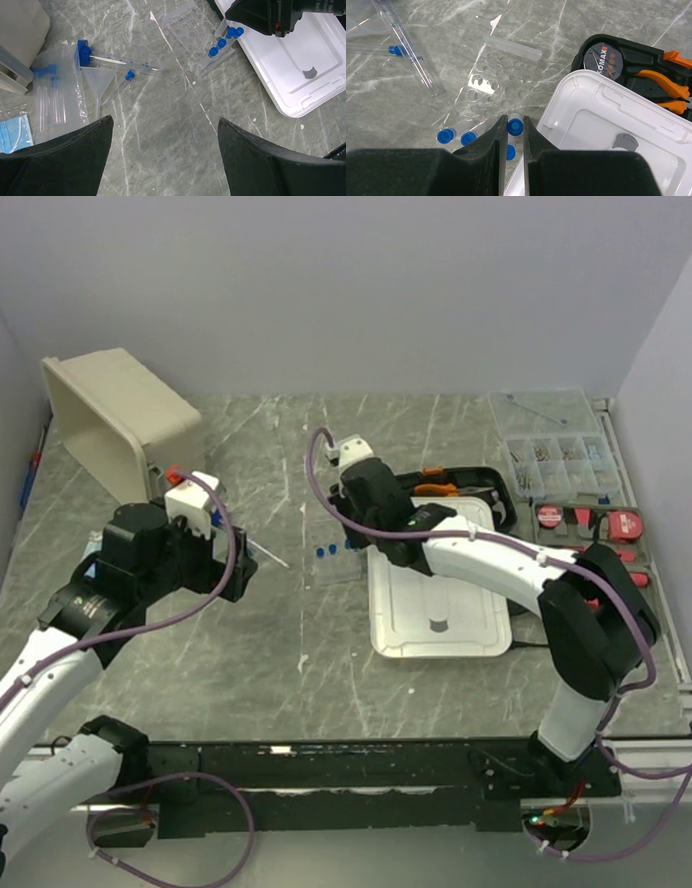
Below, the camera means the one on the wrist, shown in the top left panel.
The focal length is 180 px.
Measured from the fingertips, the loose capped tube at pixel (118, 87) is 20.7cm away.
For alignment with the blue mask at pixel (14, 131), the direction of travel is left.
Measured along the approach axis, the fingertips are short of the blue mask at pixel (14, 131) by 6.0cm.
